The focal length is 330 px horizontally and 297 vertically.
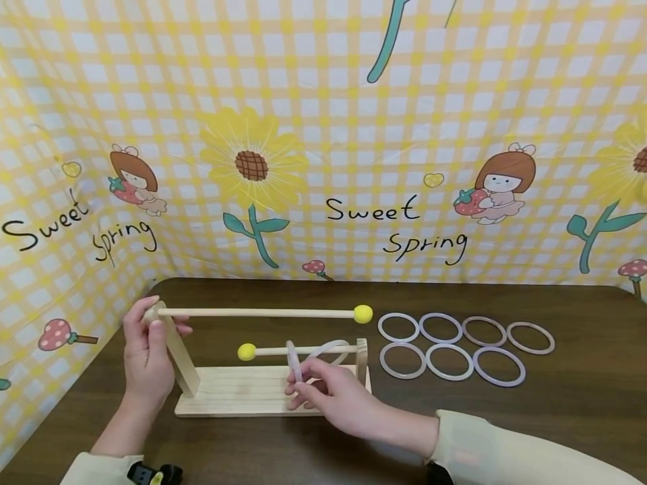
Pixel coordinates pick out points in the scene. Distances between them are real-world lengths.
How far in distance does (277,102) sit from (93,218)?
1.383ft

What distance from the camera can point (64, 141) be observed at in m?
0.56

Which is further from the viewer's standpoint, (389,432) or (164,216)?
(164,216)

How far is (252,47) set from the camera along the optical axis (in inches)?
16.43

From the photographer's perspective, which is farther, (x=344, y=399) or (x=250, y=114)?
(x=250, y=114)

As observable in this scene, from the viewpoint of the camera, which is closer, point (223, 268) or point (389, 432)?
point (389, 432)

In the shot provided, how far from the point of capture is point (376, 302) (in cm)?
65.2

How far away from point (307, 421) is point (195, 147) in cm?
49.3

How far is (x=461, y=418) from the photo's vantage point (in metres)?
0.34

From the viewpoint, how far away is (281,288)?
2.367 ft

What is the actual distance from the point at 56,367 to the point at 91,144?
1.331 ft

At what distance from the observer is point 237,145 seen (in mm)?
519

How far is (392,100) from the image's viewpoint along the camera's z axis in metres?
0.44

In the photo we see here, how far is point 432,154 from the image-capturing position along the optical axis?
49.5 cm

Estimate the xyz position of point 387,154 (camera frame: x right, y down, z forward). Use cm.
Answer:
(9.7, -14.7, 49.6)

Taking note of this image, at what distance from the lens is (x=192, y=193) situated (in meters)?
0.59

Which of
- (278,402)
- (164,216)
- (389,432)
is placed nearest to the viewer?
(389,432)

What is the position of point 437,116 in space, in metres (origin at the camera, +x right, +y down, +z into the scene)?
(0.160, -0.196, 0.461)

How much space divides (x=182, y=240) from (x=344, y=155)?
39.1cm

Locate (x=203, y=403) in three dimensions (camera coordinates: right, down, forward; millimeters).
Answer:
(-172, 256, 472)

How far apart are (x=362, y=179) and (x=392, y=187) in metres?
0.05

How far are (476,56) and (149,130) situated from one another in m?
0.49

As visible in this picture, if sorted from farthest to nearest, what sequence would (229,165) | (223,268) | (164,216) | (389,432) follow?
1. (223,268)
2. (164,216)
3. (229,165)
4. (389,432)
